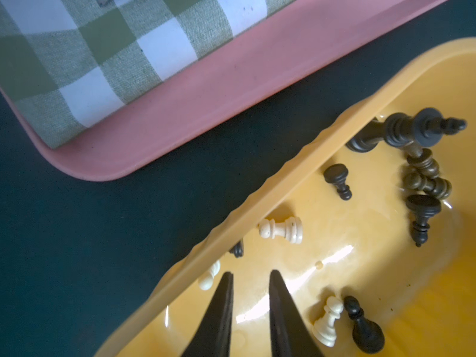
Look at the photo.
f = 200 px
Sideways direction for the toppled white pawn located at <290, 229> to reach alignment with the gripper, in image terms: left.
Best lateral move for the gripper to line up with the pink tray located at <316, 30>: right.
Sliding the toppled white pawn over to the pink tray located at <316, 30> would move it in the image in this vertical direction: up.
